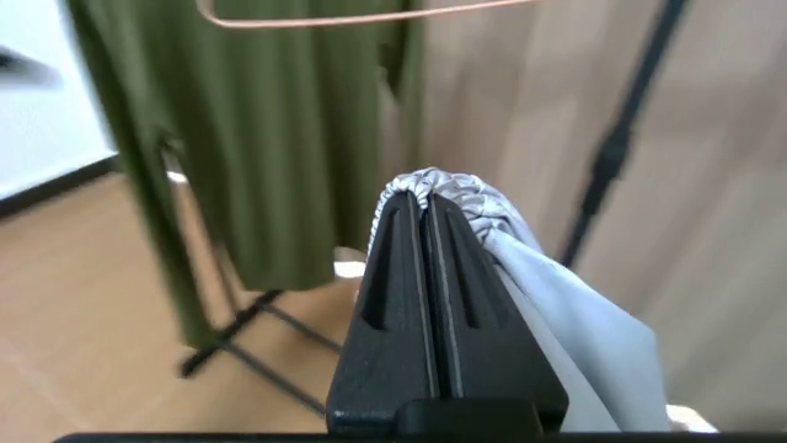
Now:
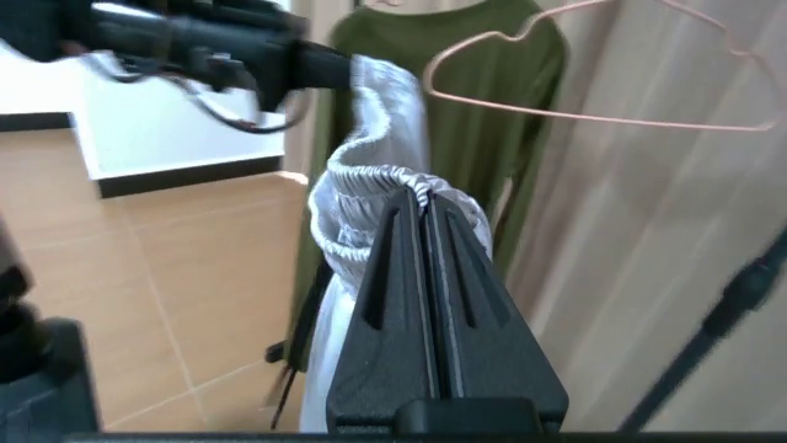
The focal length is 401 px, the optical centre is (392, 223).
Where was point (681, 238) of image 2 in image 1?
[546, 120]
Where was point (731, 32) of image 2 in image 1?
out of view
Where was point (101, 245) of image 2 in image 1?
out of view
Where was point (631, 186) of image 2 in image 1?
[489, 80]
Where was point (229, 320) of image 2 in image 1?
[121, 352]
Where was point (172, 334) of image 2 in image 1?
[54, 394]
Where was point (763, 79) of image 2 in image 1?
out of view
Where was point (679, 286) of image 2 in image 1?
[555, 167]
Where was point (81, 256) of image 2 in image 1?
out of view
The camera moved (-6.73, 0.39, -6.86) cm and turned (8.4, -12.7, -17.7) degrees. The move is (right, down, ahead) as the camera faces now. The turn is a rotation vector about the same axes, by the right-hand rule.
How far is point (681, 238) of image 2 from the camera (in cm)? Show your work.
Same point in image 1: (546, 120)
Lens distortion: small
Corrected for the turn = (546, 120) rotated by (-8.4, 12.7, 17.7) degrees = (673, 242)
Shift in x = 673 - 681 = -8 px, too small to triangulate
Depth ≈ 70.8 cm
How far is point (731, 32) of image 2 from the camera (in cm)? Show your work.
Same point in image 1: out of view, so can't triangulate
Depth ≈ 57.8 cm
